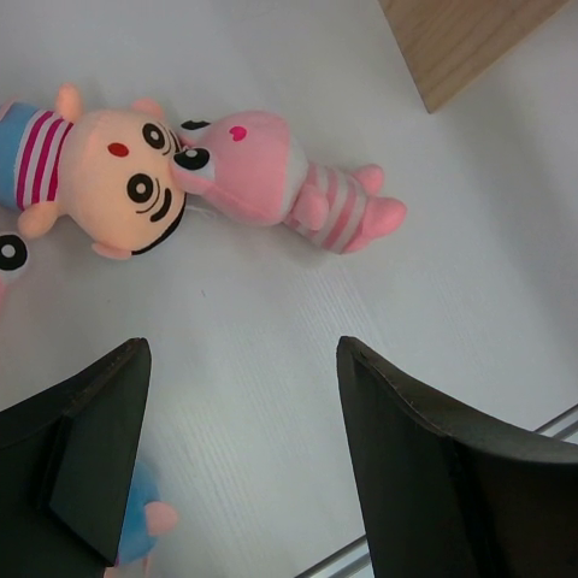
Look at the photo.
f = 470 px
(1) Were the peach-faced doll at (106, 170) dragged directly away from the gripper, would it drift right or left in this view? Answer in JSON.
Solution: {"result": "left"}
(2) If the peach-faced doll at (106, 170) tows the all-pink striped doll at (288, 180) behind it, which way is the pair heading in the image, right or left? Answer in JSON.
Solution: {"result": "left"}
